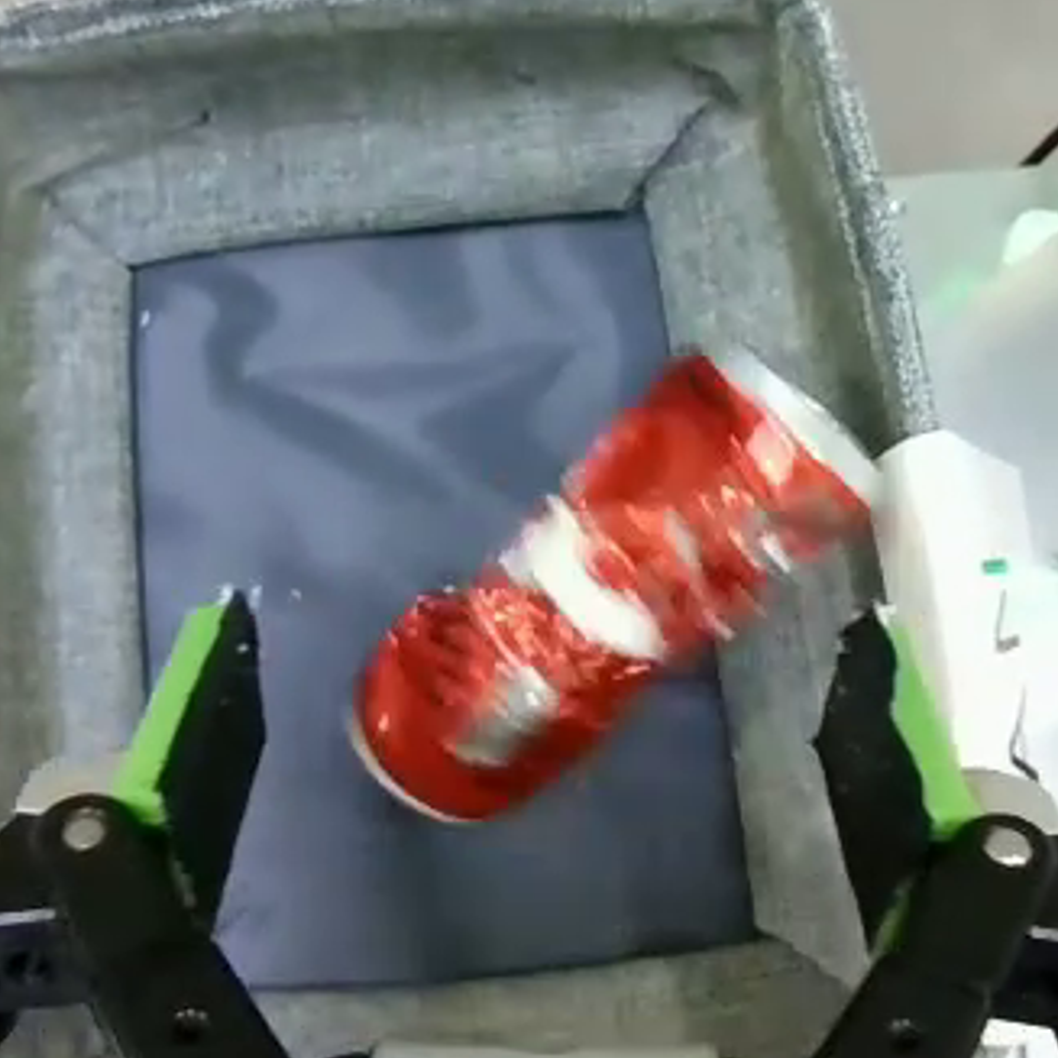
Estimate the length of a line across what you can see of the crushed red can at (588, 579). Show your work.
Physical span ≈ 4.5 cm
Edges: (531, 517), (667, 665)
Span in the image = sqrt((667 - 531)^2 + (665 - 517)^2) = 201 px
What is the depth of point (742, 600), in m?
0.246
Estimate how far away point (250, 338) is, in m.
0.339
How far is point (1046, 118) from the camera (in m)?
1.326
